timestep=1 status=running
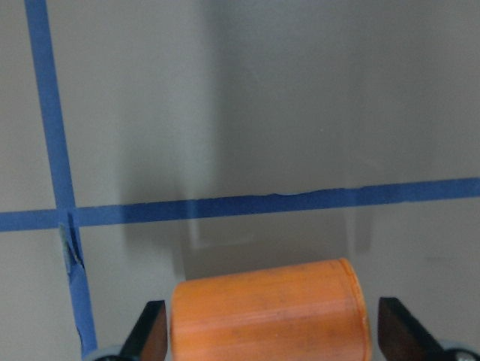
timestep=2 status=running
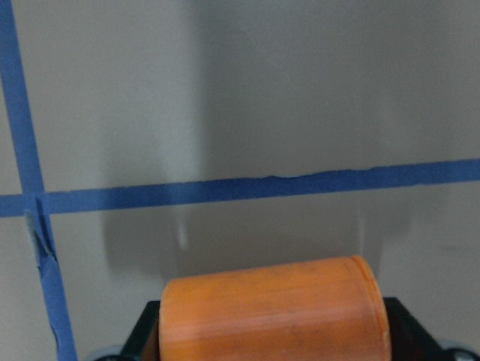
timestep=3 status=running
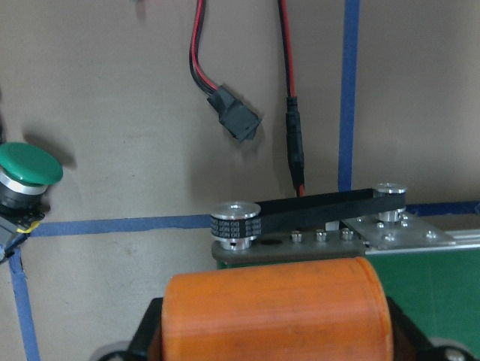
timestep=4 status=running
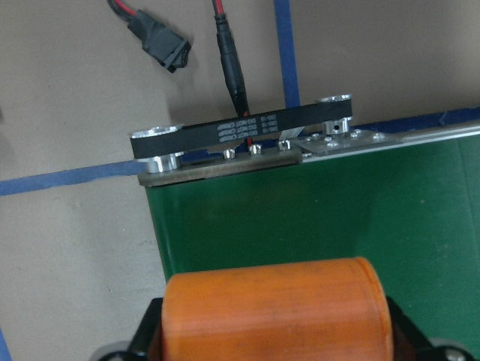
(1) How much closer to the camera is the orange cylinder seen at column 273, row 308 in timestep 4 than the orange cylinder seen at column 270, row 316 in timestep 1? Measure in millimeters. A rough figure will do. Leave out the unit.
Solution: 32
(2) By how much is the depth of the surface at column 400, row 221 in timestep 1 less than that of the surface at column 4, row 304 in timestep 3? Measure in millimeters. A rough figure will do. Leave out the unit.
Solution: 78
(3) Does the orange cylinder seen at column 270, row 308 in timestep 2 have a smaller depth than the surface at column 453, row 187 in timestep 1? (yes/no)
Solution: yes
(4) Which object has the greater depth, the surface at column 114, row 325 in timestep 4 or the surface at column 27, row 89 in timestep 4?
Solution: surface at column 114, row 325 in timestep 4
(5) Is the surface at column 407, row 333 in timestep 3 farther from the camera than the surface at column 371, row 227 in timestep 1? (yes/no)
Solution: no
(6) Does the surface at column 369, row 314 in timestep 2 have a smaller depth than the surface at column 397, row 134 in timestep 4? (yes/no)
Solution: yes
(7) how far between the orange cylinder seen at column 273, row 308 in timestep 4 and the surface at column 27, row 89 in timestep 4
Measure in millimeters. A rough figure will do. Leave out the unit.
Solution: 208
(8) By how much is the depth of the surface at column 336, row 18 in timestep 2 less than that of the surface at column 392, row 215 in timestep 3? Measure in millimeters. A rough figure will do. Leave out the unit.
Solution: 77
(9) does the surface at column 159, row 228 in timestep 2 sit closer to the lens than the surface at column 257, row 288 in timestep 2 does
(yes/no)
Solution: no
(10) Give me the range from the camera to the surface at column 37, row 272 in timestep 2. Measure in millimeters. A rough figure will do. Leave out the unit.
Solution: 163
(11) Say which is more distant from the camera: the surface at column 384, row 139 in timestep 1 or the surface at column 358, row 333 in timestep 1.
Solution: surface at column 384, row 139 in timestep 1
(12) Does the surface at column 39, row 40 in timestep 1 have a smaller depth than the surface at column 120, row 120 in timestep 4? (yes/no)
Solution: yes
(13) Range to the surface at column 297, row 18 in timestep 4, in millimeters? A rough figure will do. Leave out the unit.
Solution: 225
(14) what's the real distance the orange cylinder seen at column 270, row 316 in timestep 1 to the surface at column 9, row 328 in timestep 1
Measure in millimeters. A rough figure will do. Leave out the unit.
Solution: 147
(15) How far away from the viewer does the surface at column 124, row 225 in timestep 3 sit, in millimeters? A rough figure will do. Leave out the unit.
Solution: 249
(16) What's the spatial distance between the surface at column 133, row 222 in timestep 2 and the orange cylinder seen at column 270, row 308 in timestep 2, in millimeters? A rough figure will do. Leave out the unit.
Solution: 73
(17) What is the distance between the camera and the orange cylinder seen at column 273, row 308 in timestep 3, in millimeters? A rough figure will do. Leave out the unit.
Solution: 110
